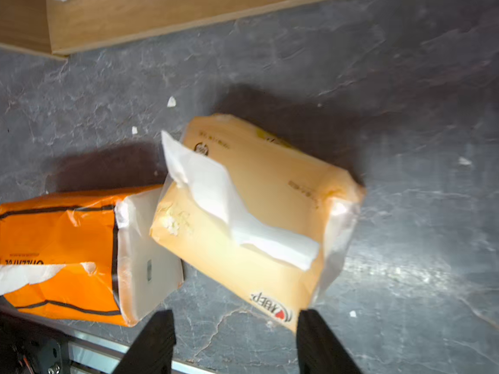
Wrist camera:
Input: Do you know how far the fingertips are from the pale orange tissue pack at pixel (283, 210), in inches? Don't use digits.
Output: three inches
